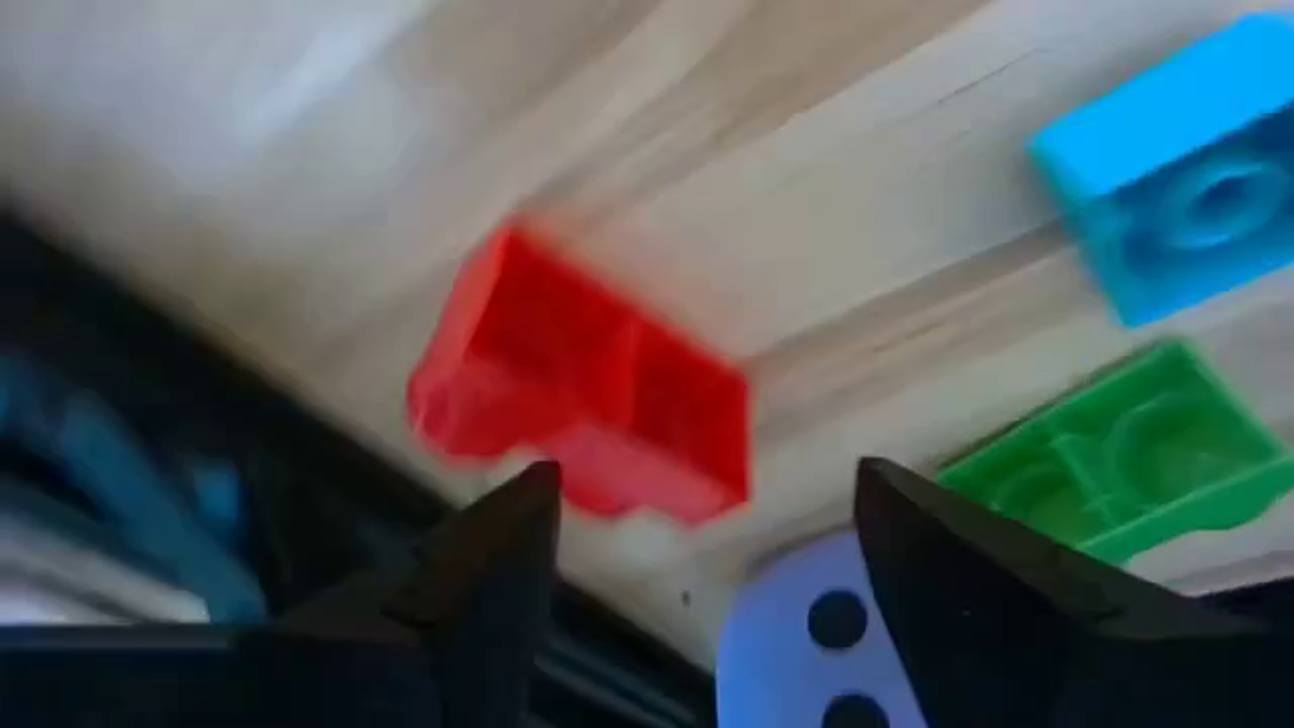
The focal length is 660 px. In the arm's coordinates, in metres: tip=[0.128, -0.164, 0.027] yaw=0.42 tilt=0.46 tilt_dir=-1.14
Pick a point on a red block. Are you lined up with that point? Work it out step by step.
Red block: pixel (555, 373)
Where the gripper would land: (707, 415)
Gap right in the image ≈ -0.025 m
Gap up in the image ≈ 0.017 m
Image right, in the arm's axes = (cos(yaw), sin(yaw)) = (cos(0.42), sin(0.42)) = (0.913, 0.408)
Image up, in the arm's axes = (-sin(yaw), cos(yaw)) = (-0.408, 0.913)
Move = gap right * image right + gap up * image up = -0.025 * (0.913, 0.408) + 0.017 * (-0.408, 0.913) = (-0.030, 0.005) m
Target = tip + move = (0.128, -0.164) + (-0.030, 0.005) = (0.098, -0.159) m
Distance to move = sqrt((-0.030)^2 + 0.005^2) = 0.030 m
Lined up (within 0.02 m)? 0.030 >= 0.02, so no
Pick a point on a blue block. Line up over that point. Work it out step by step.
Blue block: pixel (1165, 162)
Where the gripper would land: (707, 415)
Gap right in the image ≈ 0.058 m
Gap up in the image ≈ 0.050 m
Image right, in the arm's axes = (cos(yaw), sin(yaw)) = (cos(0.42), sin(0.42)) = (0.913, 0.408)
Image up, in the arm's axes = (-sin(yaw), cos(yaw)) = (-0.408, 0.913)
Move = gap right * image right + gap up * image up = 0.058 * (0.913, 0.408) + 0.050 * (-0.408, 0.913) = (0.033, 0.069) m
Target = tip + move = (0.128, -0.164) + (0.033, 0.069) = (0.161, -0.095) m
Distance to move = sqrt(0.033^2 + 0.069^2) = 0.076 m
Lined up before the move (within 0.02 m)? 0.076 >= 0.02, so no
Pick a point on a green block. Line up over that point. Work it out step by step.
Green block: pixel (1143, 464)
Where the gripper would land: (707, 415)
Gap right in the image ≈ 0.091 m
Gap up in the image ≈ -0.018 m
Image right, in the arm's axes = (cos(yaw), sin(yaw)) = (cos(0.42), sin(0.42)) = (0.913, 0.408)
Image up, in the arm's axes = (-sin(yaw), cos(yaw)) = (-0.408, 0.913)
Move = gap right * image right + gap up * image up = 0.091 * (0.913, 0.408) + (-0.018) * (-0.408, 0.913) = (0.090, 0.021) m
Target = tip + move = (0.128, -0.164) + (0.090, 0.021) = (0.218, -0.143) m
Distance to move = sqrt(0.090^2 + 0.021^2) = 0.092 m
Lined up before the move (within 0.02 m)? 0.092 >= 0.02, so no
